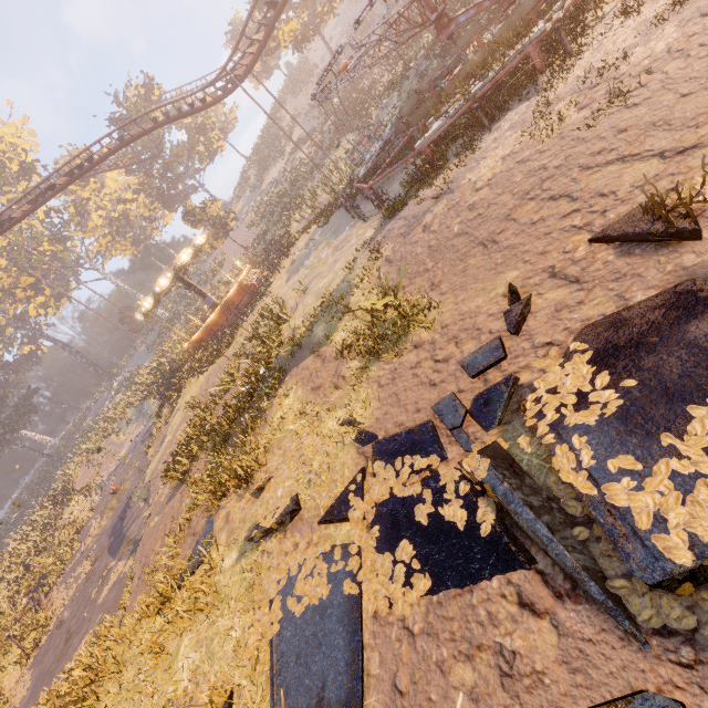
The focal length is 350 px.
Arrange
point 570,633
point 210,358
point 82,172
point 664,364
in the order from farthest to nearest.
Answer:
point 82,172
point 210,358
point 664,364
point 570,633

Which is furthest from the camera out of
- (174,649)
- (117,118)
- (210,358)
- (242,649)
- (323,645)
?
(117,118)

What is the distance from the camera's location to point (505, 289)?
5320 mm

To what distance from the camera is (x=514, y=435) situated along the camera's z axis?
12.4ft

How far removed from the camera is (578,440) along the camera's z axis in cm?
303

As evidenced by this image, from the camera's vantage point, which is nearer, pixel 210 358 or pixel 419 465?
pixel 419 465

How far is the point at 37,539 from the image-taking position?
24812 millimetres

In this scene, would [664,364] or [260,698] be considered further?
[260,698]

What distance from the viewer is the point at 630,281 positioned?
12.6 ft

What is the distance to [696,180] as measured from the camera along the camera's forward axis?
3.94 meters

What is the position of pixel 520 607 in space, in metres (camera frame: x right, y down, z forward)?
(1.33, 2.03, 2.83)

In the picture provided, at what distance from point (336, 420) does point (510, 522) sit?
12.1 ft

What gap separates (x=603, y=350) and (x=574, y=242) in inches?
80.4

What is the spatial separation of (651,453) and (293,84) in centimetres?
7290

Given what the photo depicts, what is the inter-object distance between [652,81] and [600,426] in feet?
18.4

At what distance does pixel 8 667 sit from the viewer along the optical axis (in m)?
13.7

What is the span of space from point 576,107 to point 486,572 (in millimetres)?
7554

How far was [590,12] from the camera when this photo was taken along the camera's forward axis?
26.8ft

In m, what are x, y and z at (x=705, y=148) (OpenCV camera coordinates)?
(4.11, -2.40, 4.14)

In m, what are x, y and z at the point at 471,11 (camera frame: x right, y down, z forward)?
(4.04, -11.73, 12.12)

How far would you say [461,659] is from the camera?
291 cm

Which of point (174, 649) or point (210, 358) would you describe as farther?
point (210, 358)

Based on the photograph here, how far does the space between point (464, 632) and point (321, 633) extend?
186 centimetres
